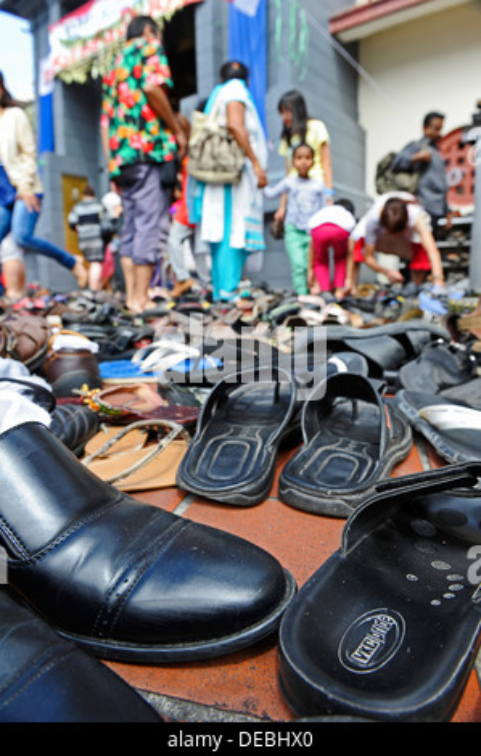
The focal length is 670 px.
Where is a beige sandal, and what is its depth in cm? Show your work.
Location: (140, 459)
Endpoints: (90, 470), (187, 444)
Apparent size = sqrt((187 - 90)**2 + (470 - 444)**2) = 100 px
True size ~ 11.3 cm
Distance from the camera = focal length * true size / apparent size = 670 * 11.3 / 100 = 75.7 cm
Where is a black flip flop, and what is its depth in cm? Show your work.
Location: (343, 446)
Endpoints: (306, 510), (380, 385)
Apparent size = sqrt((380 - 306)**2 + (510 - 385)**2) = 145 px
True size ~ 15.8 cm
Distance from the camera = focal length * true size / apparent size = 670 * 15.8 / 145 = 73.0 cm
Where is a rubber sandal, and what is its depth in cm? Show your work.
Location: (378, 345)
Endpoints: (300, 343), (448, 340)
Apparent size = sqrt((448 - 300)**2 + (343 - 340)**2) = 148 px
True size ~ 24.6 cm
Distance from the camera = focal length * true size / apparent size = 670 * 24.6 / 148 = 111.4 cm
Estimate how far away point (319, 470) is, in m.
0.69
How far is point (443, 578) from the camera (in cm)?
53.0
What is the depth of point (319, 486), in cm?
66.5
